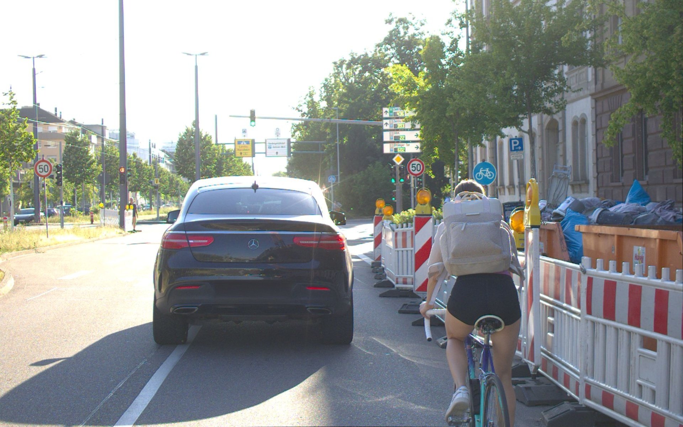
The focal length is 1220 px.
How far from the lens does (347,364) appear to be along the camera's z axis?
11.2 meters

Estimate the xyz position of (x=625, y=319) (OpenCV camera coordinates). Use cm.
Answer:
(177, 67, 751)

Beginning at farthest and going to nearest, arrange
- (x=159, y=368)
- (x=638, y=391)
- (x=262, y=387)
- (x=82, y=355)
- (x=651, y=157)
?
(x=651, y=157)
(x=82, y=355)
(x=159, y=368)
(x=262, y=387)
(x=638, y=391)

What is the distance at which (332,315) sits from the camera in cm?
1170

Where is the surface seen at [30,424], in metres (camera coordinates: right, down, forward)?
(-2.05, 1.41, 8.08)

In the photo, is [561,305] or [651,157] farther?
[651,157]

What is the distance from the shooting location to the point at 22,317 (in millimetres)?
15117

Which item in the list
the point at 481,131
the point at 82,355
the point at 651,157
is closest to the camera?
the point at 82,355

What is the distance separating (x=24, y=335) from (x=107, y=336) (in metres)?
0.91

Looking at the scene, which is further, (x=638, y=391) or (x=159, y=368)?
(x=159, y=368)

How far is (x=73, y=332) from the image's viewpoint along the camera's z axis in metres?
13.4

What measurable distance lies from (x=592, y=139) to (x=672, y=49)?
76.4ft

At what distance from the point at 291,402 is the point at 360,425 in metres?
1.05

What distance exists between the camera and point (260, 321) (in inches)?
457

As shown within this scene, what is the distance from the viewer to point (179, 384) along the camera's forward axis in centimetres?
989

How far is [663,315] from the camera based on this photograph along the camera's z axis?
273 inches

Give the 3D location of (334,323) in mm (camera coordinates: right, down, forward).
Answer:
(-42, 1111, 11925)

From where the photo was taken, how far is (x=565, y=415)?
812cm

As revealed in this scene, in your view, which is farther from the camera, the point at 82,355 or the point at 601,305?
the point at 82,355

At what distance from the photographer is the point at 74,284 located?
20958mm

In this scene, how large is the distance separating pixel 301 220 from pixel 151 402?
9.39 ft

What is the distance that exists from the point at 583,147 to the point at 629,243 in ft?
101

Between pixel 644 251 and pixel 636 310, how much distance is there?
2.67 meters
